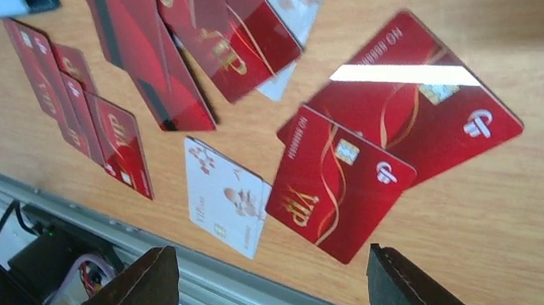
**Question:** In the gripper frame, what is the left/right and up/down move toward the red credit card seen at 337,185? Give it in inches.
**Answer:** right: 1.1, down: 1.2

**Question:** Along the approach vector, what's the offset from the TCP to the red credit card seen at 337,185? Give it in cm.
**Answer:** 8.1

